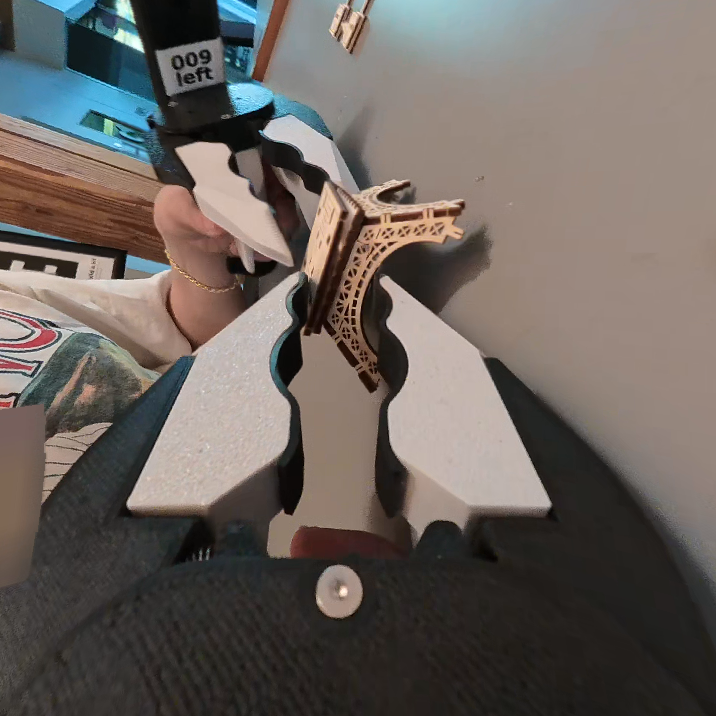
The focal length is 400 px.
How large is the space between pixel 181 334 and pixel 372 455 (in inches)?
14.99

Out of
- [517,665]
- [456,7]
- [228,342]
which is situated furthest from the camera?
[456,7]

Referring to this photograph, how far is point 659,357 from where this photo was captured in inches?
3.26

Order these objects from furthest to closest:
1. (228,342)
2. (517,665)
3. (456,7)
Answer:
(456,7)
(228,342)
(517,665)

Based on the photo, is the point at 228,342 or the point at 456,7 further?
the point at 456,7

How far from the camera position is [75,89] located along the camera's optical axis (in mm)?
4028

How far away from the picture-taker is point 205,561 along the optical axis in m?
0.06

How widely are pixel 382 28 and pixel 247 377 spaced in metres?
0.27

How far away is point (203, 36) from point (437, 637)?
0.28 m

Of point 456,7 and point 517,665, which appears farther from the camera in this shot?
point 456,7

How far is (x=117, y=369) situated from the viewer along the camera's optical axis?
1.213ft

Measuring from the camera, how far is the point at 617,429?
0.09m

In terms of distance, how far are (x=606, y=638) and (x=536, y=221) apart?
0.316 feet

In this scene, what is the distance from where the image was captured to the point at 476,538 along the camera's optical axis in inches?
2.67

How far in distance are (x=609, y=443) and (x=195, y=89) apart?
0.919 ft

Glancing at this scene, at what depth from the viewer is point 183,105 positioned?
21.9 cm

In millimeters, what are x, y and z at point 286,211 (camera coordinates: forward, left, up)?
(259, 50, 101)

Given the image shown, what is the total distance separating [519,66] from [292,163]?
0.12 meters

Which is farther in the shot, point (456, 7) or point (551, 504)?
point (456, 7)

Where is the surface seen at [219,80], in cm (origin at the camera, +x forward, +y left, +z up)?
(23.2, 9.0, 17.9)

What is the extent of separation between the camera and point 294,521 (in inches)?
8.60

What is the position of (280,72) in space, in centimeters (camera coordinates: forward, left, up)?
(55.6, 12.2, 43.8)

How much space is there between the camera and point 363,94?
247mm
